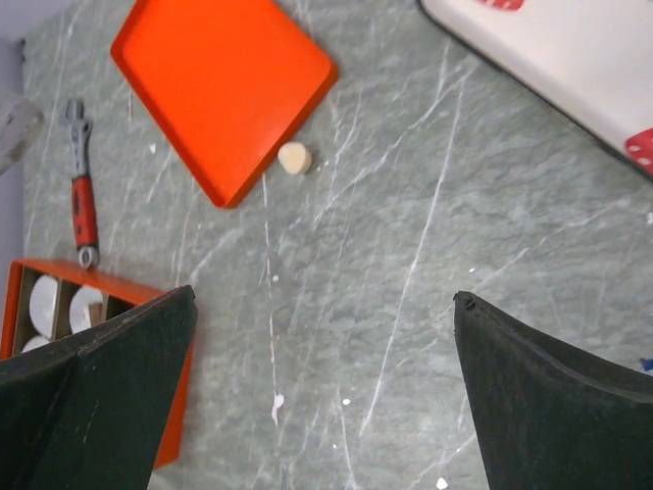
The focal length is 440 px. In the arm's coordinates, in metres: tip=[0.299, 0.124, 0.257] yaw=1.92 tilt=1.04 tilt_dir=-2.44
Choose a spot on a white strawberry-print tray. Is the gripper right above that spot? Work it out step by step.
White strawberry-print tray: pixel (646, 65)
Where the gripper would land: (487, 285)
Gap right in the image ~ 0.114 m
Gap up in the image ~ 0.156 m
Image right, in the arm's axes = (cos(yaw), sin(yaw)) = (cos(1.92), sin(1.92)) = (-0.342, 0.940)
Image up, in the arm's axes = (-sin(yaw), cos(yaw)) = (-0.940, -0.342)
Move = gap right * image right + gap up * image up = 0.114 * (-0.342, 0.940) + 0.156 * (-0.940, -0.342) = (-0.186, 0.054) m
Target = tip + move = (0.299, 0.124) + (-0.186, 0.054) = (0.113, 0.178) m
Length of the move = sqrt((-0.186)**2 + 0.054**2) = 0.194 m
Lined up (within 0.02 m)? 0.194 >= 0.02, so no
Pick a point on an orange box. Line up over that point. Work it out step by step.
Orange box: pixel (127, 293)
Where the gripper would land: (487, 285)
Gap right in the image ~ -0.392 m
Gap up in the image ~ -0.012 m
Image right, in the arm's axes = (cos(yaw), sin(yaw)) = (cos(1.92), sin(1.92)) = (-0.342, 0.940)
Image up, in the arm's axes = (-sin(yaw), cos(yaw)) = (-0.940, -0.342)
Move = gap right * image right + gap up * image up = -0.392 * (-0.342, 0.940) + (-0.012) * (-0.940, -0.342) = (0.145, -0.364) m
Target = tip + move = (0.299, 0.124) + (0.145, -0.364) = (0.444, -0.240) m
Length of the move = sqrt(0.145**2 + (-0.364)**2) = 0.392 m
Lined up to begin with (within 0.02 m)? 0.392 >= 0.02, so no
